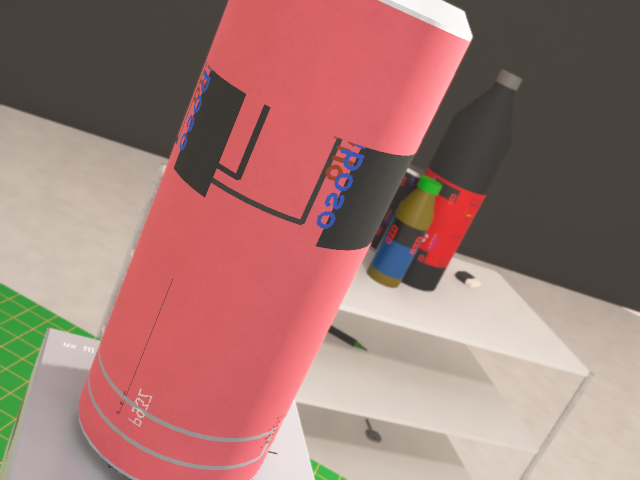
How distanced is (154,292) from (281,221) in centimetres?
3.6

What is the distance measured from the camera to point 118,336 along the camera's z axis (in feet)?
0.595

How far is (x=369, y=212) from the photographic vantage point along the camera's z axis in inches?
6.60

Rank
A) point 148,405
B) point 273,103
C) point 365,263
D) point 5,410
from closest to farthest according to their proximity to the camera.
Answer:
point 273,103 < point 148,405 < point 5,410 < point 365,263

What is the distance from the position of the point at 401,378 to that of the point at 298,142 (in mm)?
977

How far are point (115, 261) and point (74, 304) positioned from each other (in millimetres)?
325

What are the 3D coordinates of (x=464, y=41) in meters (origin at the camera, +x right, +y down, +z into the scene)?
(0.031, -0.042, 0.159)

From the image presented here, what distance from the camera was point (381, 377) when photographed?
1072 mm

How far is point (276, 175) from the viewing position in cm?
15.5

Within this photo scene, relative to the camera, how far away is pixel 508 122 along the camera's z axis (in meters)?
0.978

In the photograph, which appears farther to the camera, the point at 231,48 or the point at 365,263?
the point at 365,263

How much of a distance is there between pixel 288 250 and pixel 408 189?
92.2 cm

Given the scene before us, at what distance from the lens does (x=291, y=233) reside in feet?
0.526

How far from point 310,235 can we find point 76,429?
8.7 cm

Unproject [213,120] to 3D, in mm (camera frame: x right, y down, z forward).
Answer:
(-23, -25, 160)

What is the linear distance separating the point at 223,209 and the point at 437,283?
924 mm

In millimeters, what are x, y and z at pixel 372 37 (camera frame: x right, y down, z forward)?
(10, -39, 146)

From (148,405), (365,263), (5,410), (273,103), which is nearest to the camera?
(273,103)

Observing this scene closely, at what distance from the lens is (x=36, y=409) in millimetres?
197

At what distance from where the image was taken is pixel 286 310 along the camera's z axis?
0.169 meters

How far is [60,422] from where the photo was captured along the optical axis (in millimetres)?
196

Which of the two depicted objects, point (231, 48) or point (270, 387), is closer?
point (231, 48)

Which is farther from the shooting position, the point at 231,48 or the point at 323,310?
the point at 323,310
